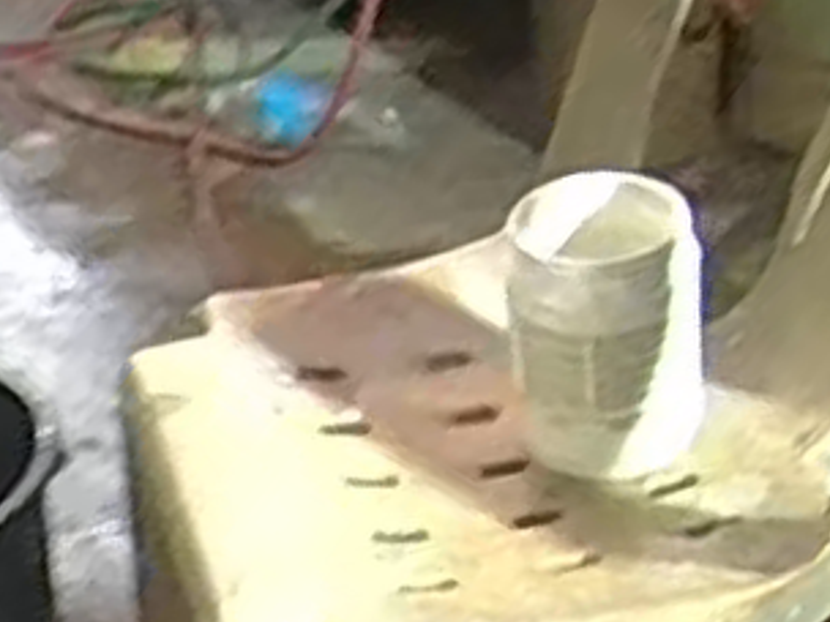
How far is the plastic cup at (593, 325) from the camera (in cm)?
94.9
